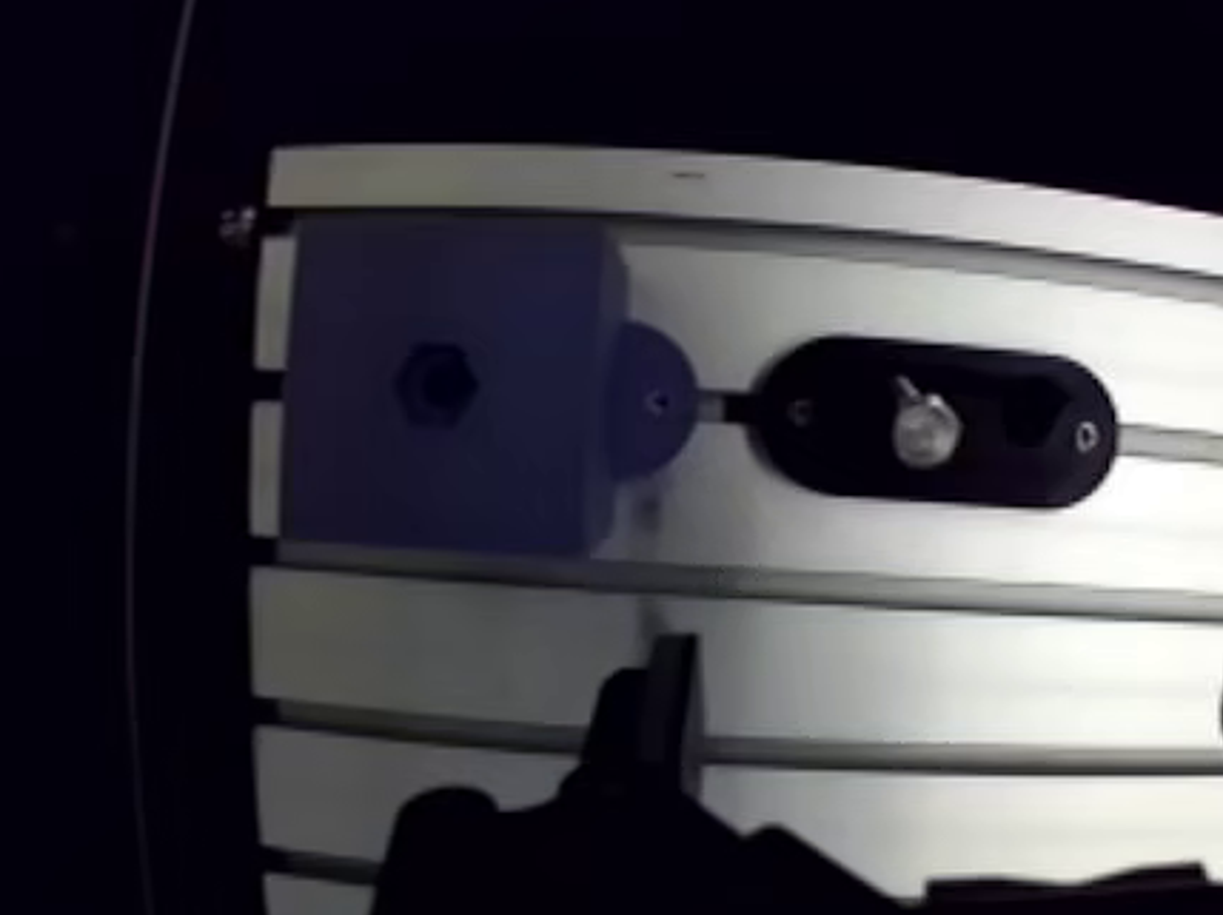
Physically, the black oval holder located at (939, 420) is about 10.7 centimetres in length.
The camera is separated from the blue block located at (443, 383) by 23.8 centimetres.
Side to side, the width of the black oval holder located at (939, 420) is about 4.5 centimetres.
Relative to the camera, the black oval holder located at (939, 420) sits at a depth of 26.3 centimetres.
